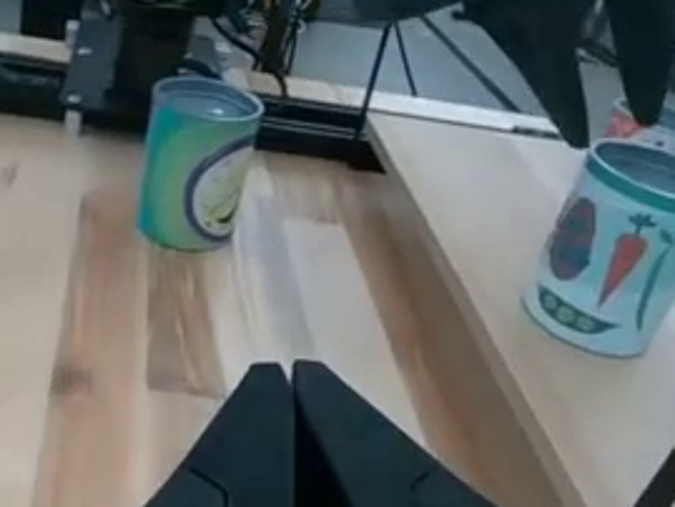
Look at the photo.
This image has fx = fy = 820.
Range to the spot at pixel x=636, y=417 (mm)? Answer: 377 millimetres.
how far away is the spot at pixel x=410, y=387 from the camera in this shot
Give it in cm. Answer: 42.6 centimetres.
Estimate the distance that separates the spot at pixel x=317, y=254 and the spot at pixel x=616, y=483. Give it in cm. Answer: 23.6 centimetres.
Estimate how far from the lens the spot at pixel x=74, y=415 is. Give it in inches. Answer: 13.4 inches.
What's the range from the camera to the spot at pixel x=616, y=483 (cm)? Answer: 33.4 centimetres.
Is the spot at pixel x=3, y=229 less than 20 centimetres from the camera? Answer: Nope.
